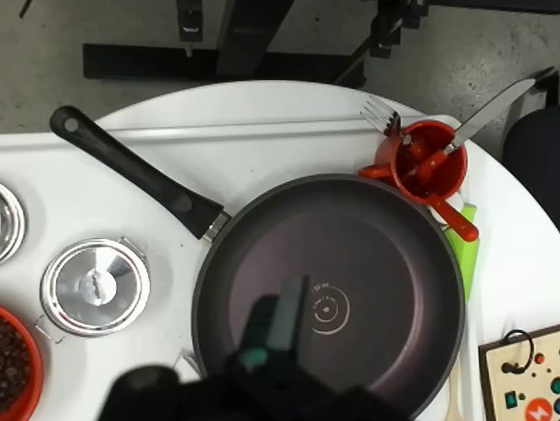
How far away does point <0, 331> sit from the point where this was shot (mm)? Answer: 665
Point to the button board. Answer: <539, 385>
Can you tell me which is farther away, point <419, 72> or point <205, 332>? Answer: point <419, 72>
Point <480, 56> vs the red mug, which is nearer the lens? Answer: red mug
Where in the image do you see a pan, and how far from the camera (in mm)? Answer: <358, 261>, 707 mm
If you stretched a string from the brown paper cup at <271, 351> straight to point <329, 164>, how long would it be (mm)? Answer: Not found.
